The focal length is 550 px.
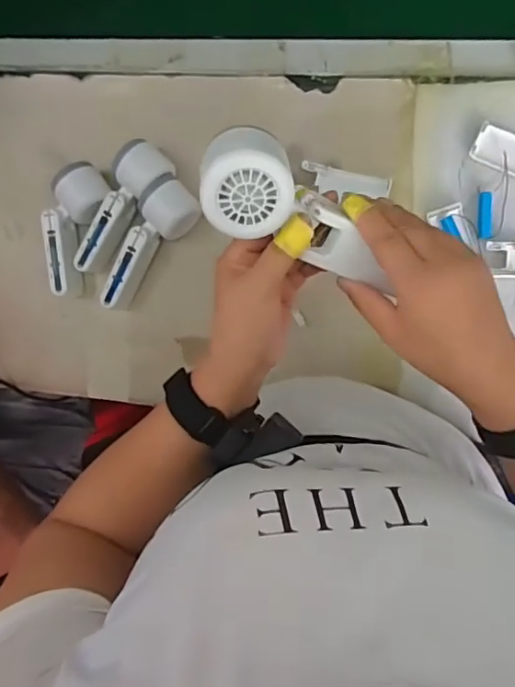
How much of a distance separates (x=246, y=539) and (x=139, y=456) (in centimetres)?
14.1

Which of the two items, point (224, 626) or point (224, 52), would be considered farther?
point (224, 52)

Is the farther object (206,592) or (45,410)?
(45,410)

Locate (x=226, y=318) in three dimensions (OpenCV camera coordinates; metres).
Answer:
(-0.021, -0.017, 0.375)

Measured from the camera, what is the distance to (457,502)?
11.62 inches

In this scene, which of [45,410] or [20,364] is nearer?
[20,364]

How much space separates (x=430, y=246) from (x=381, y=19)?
681 millimetres

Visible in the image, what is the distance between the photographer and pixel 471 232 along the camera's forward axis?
59.1 cm

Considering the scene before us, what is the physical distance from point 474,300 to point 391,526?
15.3 centimetres

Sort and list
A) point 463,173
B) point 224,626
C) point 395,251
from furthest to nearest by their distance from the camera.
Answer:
1. point 463,173
2. point 395,251
3. point 224,626

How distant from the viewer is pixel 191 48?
25.34 inches

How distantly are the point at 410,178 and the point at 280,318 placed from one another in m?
0.324

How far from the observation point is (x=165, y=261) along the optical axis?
66.1cm

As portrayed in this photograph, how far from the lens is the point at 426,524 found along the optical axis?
0.277 m

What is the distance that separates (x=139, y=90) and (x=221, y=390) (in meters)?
0.454

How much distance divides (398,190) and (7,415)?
66.9cm

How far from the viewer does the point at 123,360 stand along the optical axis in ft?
2.256

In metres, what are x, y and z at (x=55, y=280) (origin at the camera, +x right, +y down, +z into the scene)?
(-0.239, -0.076, 0.656)

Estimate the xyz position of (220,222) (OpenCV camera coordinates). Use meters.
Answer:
(-0.023, -0.076, 0.343)

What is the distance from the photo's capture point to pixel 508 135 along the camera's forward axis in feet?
1.901

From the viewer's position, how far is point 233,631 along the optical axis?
9.29 inches

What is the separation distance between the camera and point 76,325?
2.260ft

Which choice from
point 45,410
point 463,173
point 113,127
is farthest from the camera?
point 45,410
